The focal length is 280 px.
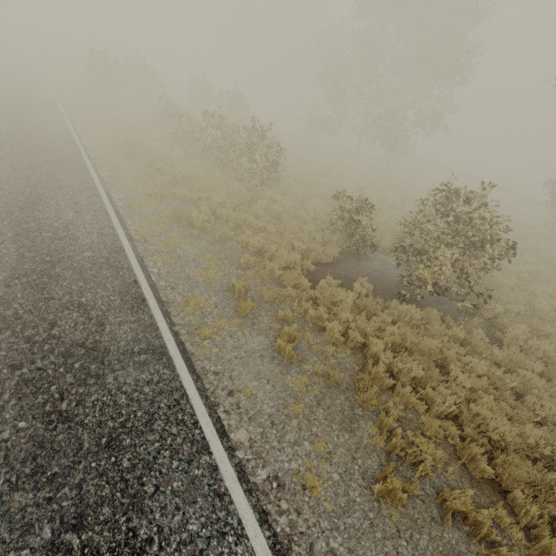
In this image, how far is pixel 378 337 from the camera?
7355mm

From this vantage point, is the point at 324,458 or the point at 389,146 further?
the point at 389,146

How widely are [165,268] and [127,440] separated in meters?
4.48

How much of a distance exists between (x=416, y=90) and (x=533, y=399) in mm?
26515

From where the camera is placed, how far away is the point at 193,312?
6.36m

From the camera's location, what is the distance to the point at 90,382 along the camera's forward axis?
4.33 meters

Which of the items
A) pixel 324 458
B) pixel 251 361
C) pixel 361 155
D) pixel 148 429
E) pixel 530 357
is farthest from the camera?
pixel 361 155

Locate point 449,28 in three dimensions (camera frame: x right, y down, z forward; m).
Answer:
(13.37, -19.46, 21.66)

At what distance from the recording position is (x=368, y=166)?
26.6 meters

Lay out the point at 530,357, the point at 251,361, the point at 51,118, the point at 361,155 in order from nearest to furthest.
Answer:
the point at 251,361 < the point at 530,357 < the point at 51,118 < the point at 361,155

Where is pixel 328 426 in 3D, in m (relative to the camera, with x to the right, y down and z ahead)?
(0.90, 2.62, 4.91)

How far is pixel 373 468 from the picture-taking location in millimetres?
4508

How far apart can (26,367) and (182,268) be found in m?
3.89

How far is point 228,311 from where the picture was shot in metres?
6.65

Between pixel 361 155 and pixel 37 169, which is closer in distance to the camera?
pixel 37 169

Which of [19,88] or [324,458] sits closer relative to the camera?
[324,458]

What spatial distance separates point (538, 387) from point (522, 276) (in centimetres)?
784

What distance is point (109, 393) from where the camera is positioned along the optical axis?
4.28 metres

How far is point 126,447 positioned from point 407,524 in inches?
161

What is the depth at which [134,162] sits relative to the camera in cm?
1330

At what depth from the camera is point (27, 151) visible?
10844 millimetres
